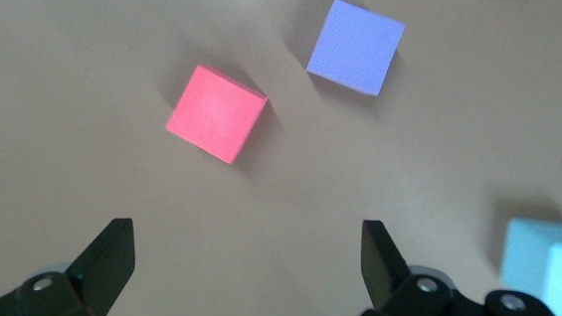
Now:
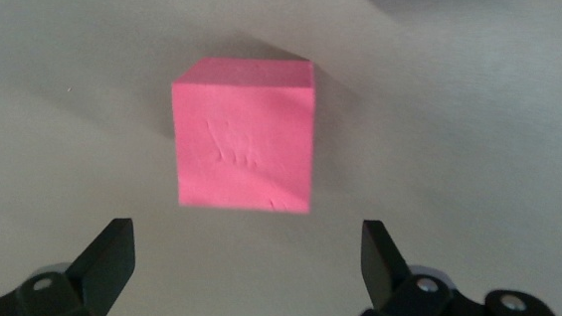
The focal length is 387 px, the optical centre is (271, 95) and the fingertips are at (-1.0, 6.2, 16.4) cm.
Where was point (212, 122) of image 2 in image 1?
[206, 93]
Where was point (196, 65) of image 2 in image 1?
[209, 67]
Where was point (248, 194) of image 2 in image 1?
[203, 139]
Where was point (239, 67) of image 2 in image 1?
[230, 79]
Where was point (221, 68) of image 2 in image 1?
[222, 74]
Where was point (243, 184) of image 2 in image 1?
[204, 132]
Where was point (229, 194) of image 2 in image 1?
[194, 134]
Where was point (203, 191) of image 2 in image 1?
[182, 126]
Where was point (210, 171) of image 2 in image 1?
[191, 117]
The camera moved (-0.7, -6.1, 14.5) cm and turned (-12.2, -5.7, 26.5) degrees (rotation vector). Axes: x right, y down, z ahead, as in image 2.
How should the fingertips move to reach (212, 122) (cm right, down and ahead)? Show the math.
Match in image 1: (206, 93)
Lens distortion: small
Without the rotation = (206, 93) rotated by (12.2, 5.7, -26.5) degrees = (230, 34)
Parallax in y = 34 - 122 = -88 px
Pixels from centre = 34 - 95 = -61 px
Depth = (focal length * move down - pixels from centre * move ahead) / parallax = (387 * (-6.1) - (-61) * 14.5) / (-88) = (-2360.7 - (-884.5)) / (-88) = -1476.2 / (-88) = 16.8 cm
Right of the camera = (x - centre x) * depth / focal length = (212 - 271) * 16.8 / 387 = -2.6 cm
Down from the camera = (y - centre y) * depth / focal length = (122 - 95) * 16.8 / 387 = 1.2 cm
Offset = (right, down, depth) - fingertips = (-2.6, 1.2, 16.8) - (-1.0, 6.2, 16.4) = (-1.6, -5.0, 0.4) cm
Between the fingers? no
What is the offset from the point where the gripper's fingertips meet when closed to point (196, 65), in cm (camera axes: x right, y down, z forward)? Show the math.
Match in image 1: (209, 67)
Lens distortion: small
Without the rotation = (209, 67) rotated by (12.2, 5.7, -26.5) degrees = (220, 8)
Parallax in y = 8 - 65 = -57 px
Pixels from centre = 8 - 95 = -87 px
Depth = (focal length * move down - pixels from centre * move ahead) / parallax = (387 * (-6.1) - (-87) * 14.5) / (-57) = (-2360.7 - (-1261.5)) / (-57) = -1099.2 / (-57) = 19.3 cm
Right of the camera = (x - centre x) * depth / focal length = (196 - 271) * 19.3 / 387 = -3.7 cm
Down from the camera = (y - centre y) * depth / focal length = (65 - 95) * 19.3 / 387 = -1.5 cm
Offset = (right, down, depth) - fingertips = (-3.7, -1.5, 19.3) - (-1.0, 6.2, 16.4) = (-2.7, -7.7, 2.9) cm
Between the fingers? no
